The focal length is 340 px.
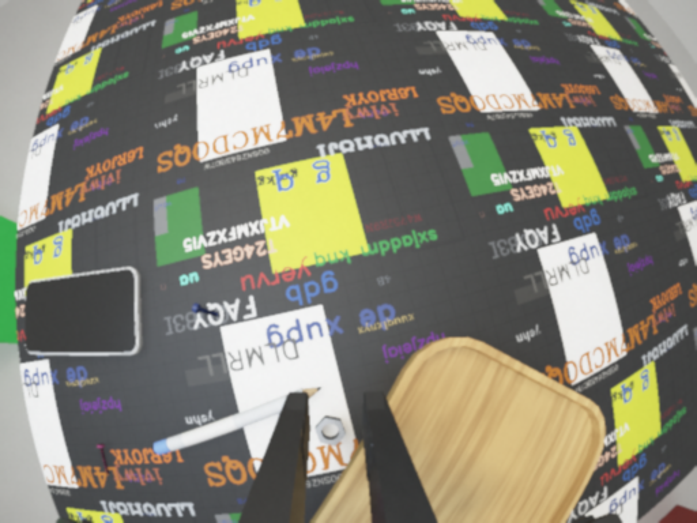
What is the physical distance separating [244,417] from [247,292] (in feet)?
0.305

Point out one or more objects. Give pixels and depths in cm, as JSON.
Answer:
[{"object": "pen", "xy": [226, 424], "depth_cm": 21.7}, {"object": "tray", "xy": [482, 440], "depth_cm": 22.7}, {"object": "nut", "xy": [330, 439], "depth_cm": 22.1}, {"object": "phone", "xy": [85, 313], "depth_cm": 23.0}, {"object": "bolt", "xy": [199, 308], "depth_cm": 24.0}]

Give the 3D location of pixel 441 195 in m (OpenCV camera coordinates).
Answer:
(0.078, -0.055, 0.275)

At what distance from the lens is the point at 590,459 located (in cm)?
21.6

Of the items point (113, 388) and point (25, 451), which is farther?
point (25, 451)

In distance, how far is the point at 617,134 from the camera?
31.0cm

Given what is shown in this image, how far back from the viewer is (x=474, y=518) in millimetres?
211

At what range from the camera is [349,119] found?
28.9cm

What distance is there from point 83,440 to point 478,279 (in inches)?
14.60

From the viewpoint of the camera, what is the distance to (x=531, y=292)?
0.851 ft

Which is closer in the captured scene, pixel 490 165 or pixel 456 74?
pixel 490 165

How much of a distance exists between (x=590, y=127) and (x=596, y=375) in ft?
0.892

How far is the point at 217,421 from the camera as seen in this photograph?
0.220m

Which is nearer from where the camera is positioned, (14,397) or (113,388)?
(113,388)

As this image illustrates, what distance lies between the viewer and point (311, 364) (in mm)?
240

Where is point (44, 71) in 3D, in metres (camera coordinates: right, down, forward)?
(-2.087, -1.303, 1.429)

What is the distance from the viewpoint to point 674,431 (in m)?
0.230

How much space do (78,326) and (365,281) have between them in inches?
9.82
